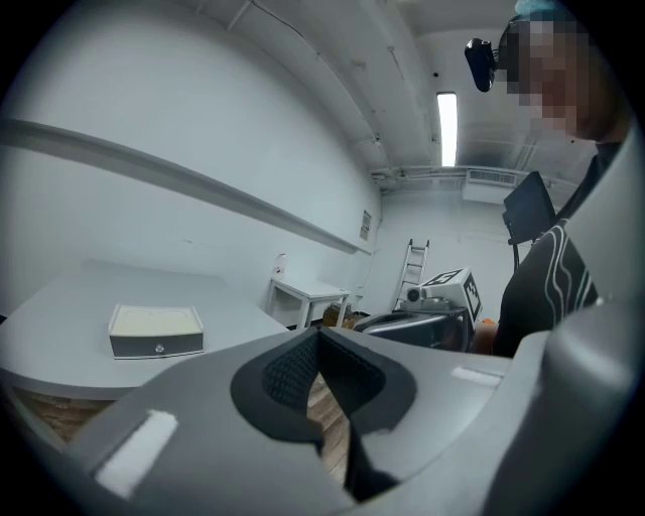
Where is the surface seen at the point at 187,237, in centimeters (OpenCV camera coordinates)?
(-101.6, -14.9, 93.5)

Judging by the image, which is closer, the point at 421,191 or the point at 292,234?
the point at 292,234

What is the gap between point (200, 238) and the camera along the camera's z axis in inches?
39.79

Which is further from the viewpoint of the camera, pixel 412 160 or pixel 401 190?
pixel 401 190

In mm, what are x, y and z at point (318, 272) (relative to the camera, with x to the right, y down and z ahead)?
(-37, 232, 2210)

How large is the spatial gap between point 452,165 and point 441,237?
4.944ft

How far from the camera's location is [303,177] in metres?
1.55

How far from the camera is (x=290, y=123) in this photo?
127.6 centimetres

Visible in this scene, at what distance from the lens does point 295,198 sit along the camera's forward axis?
1508 millimetres

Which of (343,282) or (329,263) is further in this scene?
(343,282)

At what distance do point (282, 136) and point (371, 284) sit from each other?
316.4 cm

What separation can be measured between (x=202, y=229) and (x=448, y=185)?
428.0 centimetres

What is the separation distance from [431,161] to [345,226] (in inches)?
82.29

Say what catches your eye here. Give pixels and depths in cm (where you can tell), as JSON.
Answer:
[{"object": "ladder", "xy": [414, 265], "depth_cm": 281.1}, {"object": "box", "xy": [156, 334]}]

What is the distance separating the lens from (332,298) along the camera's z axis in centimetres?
158.6

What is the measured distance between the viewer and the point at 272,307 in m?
1.66

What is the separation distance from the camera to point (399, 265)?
3060 mm

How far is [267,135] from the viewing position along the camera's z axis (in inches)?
44.51
